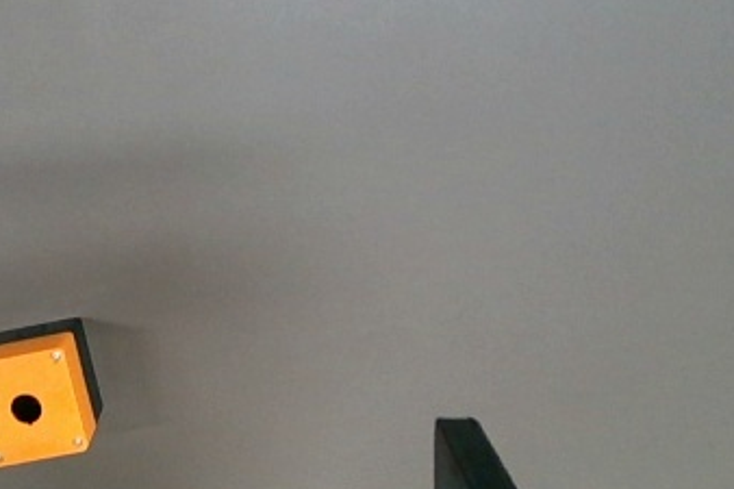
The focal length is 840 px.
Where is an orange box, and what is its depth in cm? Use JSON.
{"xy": [33, 385], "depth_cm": 58.5}
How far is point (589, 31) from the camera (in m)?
0.61
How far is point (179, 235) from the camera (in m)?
0.63
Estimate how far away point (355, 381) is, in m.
0.65
